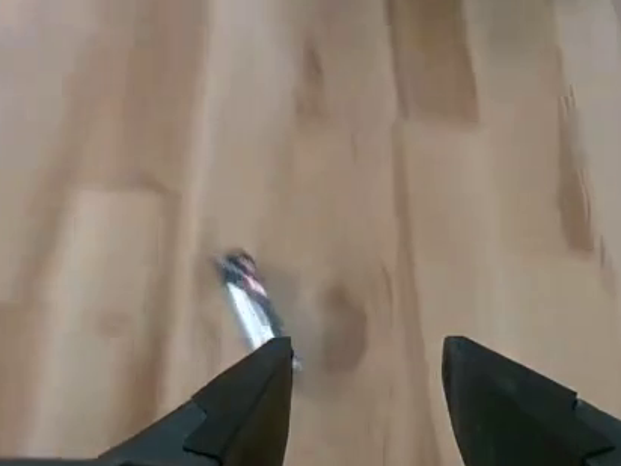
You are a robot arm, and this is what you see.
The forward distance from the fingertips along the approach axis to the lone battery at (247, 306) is 7 cm.
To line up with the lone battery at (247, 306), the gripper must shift left.
